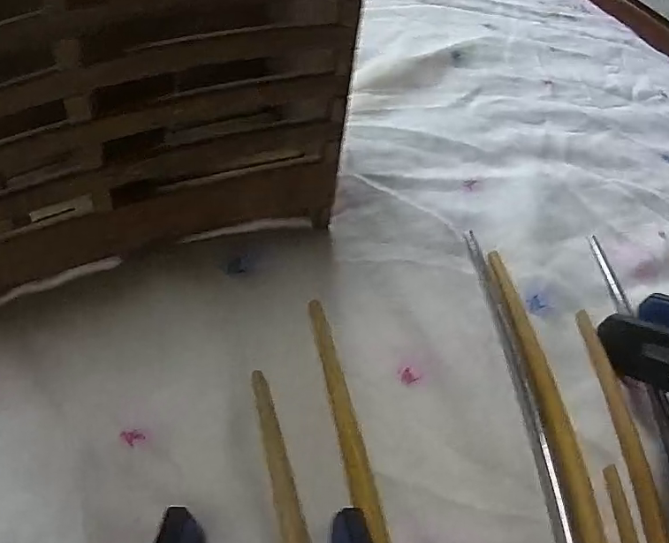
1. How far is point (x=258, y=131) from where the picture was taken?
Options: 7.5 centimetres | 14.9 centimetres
14.9 centimetres
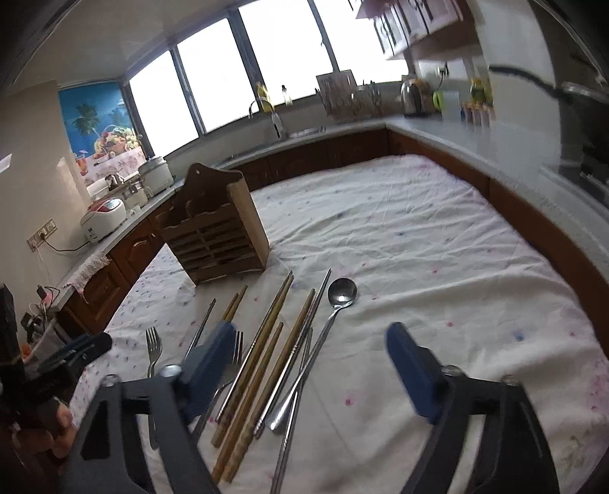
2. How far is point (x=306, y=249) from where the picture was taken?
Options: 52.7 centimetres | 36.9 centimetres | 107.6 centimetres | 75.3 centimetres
36.9 centimetres
